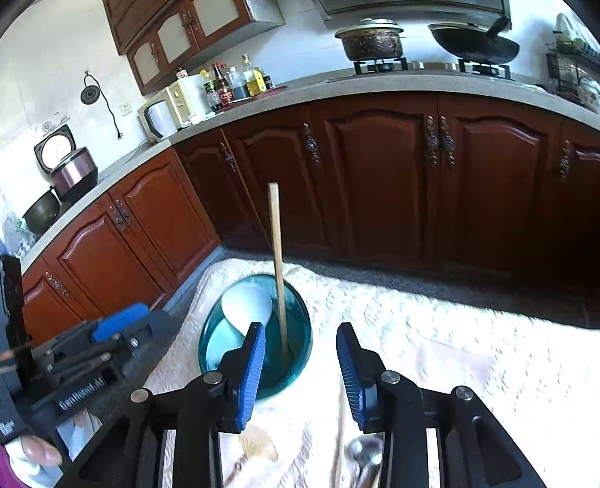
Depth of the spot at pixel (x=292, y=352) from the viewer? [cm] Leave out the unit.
23
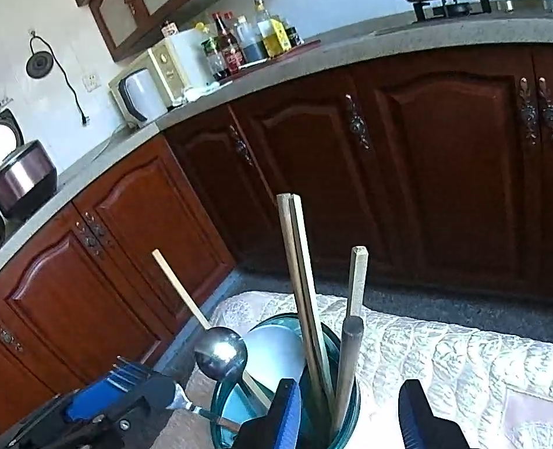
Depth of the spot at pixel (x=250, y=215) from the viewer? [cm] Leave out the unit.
130
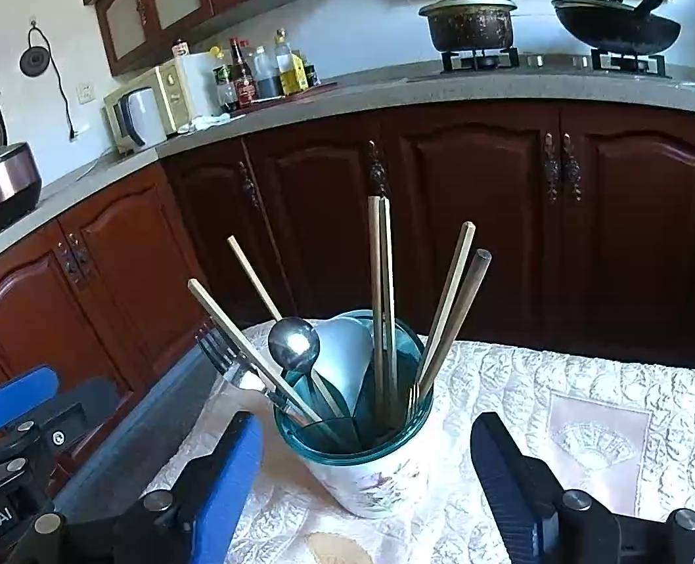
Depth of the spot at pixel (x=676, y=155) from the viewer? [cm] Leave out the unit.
58
